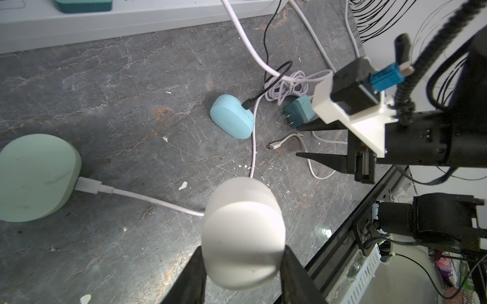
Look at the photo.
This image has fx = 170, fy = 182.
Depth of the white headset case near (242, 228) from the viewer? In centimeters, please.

7.6 centimeters

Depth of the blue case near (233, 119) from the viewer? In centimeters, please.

20.5 centimeters

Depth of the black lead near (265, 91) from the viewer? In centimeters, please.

25.9 centimeters

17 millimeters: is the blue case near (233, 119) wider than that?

Yes

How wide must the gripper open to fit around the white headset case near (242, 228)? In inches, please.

1.5 inches

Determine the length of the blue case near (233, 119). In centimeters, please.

5.7 centimeters

